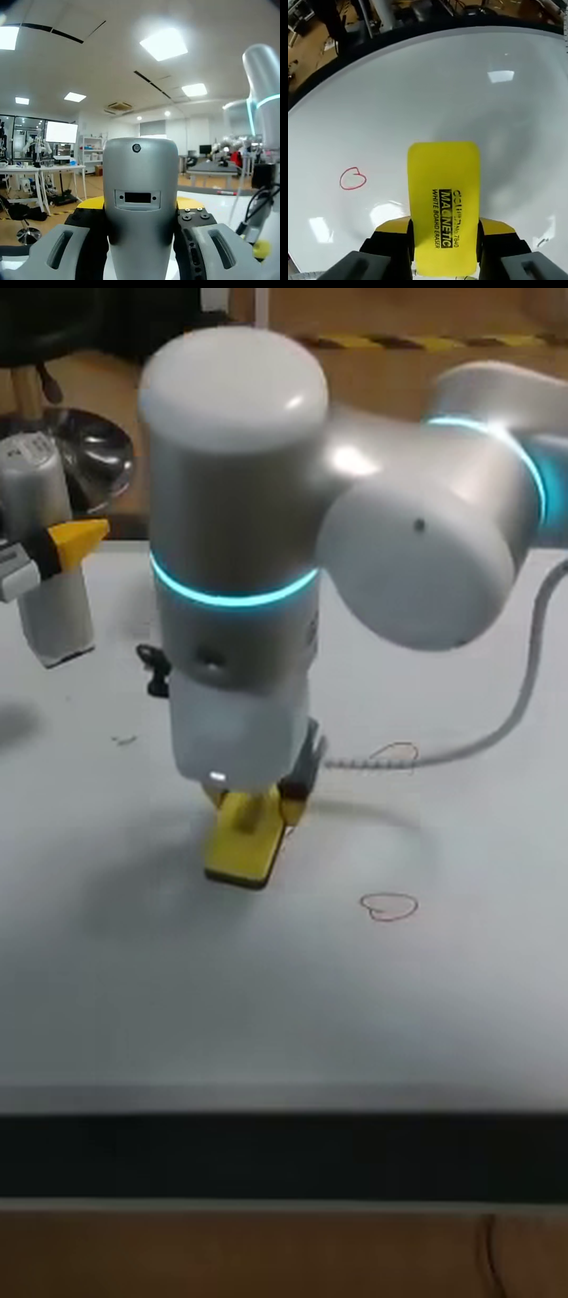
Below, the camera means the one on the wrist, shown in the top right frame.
**Depth reading at the surface at (398, 123)?**
16.2 centimeters.

**Tell me how far it is between the eraser at (443, 207) and the surface at (493, 34).**
23.1 centimeters.

**What depth does the camera see the eraser at (443, 207) at?**
8.3 centimeters.

**farther from camera: the surface at (465, 212) than the surface at (330, 193)? Yes or no?**
No.

**please estimate depth for the surface at (493, 34)**
16.4 centimeters.

**Tell me how far into the scene the surface at (507, 39) sits, measured from the camera.**
16.1 centimeters.

**Depth to the surface at (493, 195), please.**
14.2 centimeters.

**Check whether the distance from the camera to the surface at (491, 38) is below 10 centimeters. Yes or no?**
No.

